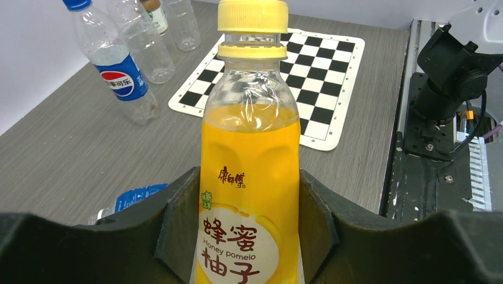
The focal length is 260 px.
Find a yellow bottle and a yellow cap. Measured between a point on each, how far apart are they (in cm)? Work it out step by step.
Yellow bottle: at (249, 171), depth: about 11.1 cm
Yellow cap: at (252, 15), depth: about 9.4 cm
Gap across the image: about 6.0 cm
Depth gap = 11.1 - 9.4 = 1.7 cm
Distance = sqrt(gap across the image^2 + depth gap^2) = sqrt(6.0^2 + 1.7^2) = 6.2 cm
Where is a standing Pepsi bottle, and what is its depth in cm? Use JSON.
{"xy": [121, 74], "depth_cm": 40.1}
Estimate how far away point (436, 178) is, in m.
0.381
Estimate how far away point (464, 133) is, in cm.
42.7
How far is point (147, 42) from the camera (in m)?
0.493
